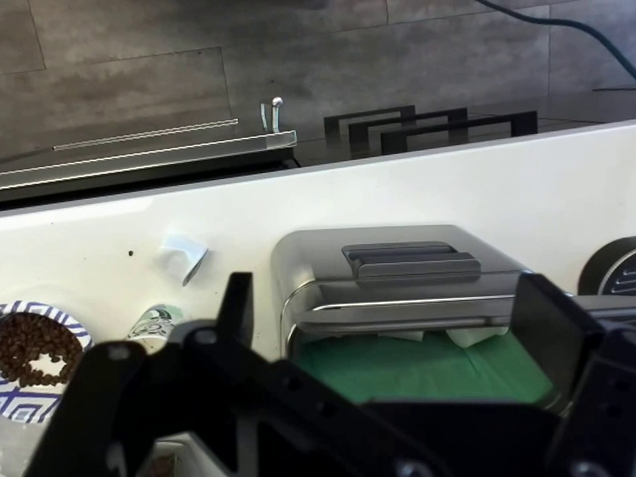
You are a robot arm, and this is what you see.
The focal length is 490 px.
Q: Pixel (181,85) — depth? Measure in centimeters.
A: 127.9cm
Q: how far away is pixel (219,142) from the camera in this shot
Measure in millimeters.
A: 571mm
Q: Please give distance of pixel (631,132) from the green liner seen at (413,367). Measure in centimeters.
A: 38.2cm
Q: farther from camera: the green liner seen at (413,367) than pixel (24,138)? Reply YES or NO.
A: NO
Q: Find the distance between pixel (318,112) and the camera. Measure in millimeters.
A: 1361mm
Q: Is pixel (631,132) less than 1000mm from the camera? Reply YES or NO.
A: YES
